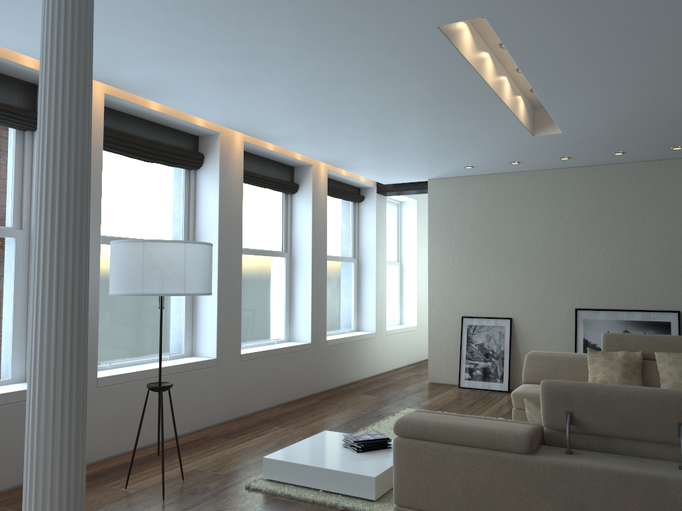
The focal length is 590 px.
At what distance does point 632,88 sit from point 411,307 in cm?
678

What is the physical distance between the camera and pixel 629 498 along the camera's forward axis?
2.72m

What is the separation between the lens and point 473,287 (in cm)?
835

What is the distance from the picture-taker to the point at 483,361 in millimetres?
8118

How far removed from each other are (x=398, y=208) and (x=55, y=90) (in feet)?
31.2

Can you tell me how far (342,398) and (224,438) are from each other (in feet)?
7.28

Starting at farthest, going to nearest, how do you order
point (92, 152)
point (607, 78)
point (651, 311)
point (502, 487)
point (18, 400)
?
point (651, 311), point (92, 152), point (607, 78), point (18, 400), point (502, 487)

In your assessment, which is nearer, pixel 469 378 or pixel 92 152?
pixel 92 152

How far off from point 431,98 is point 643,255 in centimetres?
406

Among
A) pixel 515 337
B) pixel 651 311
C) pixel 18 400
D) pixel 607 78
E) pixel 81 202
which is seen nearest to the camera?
pixel 81 202

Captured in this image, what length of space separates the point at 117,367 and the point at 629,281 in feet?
19.8

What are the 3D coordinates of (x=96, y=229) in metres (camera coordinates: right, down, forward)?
(-1.97, -0.21, 4.78)

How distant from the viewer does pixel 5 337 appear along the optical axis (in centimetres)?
444

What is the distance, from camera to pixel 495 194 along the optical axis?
8.26 meters

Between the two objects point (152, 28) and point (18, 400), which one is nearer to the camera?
point (152, 28)

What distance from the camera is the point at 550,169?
312 inches

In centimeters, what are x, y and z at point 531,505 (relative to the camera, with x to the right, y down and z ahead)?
(94, 124, 293)

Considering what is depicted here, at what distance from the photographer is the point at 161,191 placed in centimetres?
590

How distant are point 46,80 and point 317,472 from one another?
3097 millimetres

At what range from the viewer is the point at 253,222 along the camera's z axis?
7215mm

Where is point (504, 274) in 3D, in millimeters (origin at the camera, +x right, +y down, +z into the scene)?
(2256, 262, 8150)

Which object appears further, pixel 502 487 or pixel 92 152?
pixel 92 152

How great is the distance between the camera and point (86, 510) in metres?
3.73
